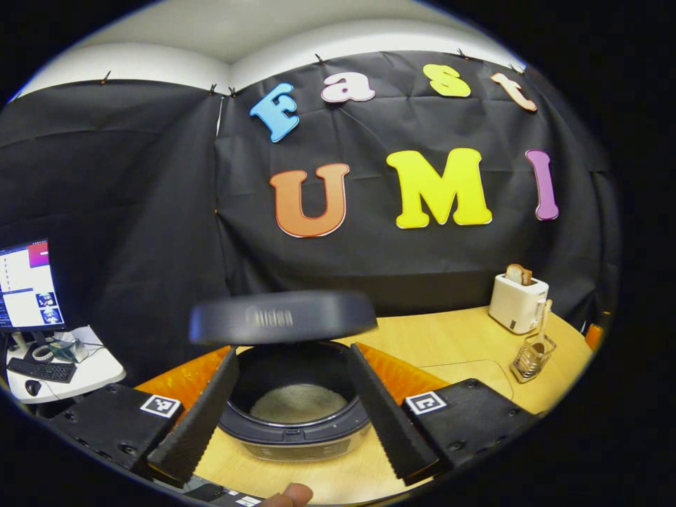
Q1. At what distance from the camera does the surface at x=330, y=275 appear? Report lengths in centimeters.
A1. Its depth is about 82.9 cm.

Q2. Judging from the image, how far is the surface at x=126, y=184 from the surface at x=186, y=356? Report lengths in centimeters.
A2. Around 86.9 cm.

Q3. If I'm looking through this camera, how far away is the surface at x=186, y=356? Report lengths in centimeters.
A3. Maybe 71.4 cm.

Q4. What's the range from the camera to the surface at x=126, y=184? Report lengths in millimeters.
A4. The depth is 520 mm.

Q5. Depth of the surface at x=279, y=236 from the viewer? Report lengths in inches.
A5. About 34.0 in.

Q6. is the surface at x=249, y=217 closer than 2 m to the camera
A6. yes

